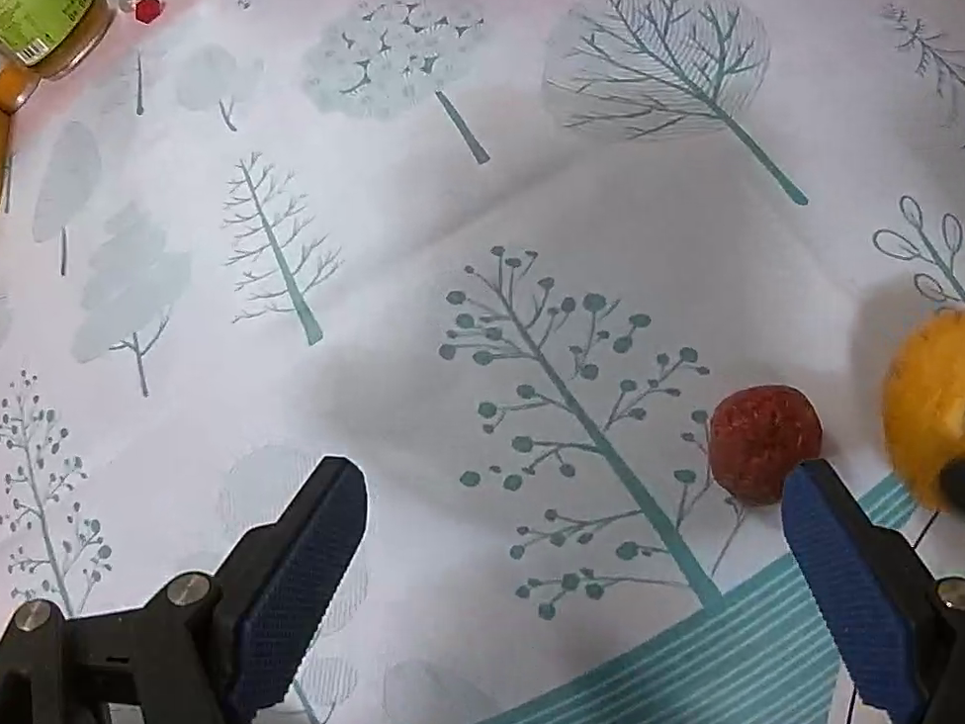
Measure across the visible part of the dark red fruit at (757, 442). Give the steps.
Physical size ≈ 3.2 cm
Edge pixels: (719, 485), (802, 393)
Apparent size = √((802 − 719)² + (485 − 393)²) = 124 px
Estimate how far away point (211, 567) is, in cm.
16.5
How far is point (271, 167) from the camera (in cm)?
22.1
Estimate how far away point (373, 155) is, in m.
0.216
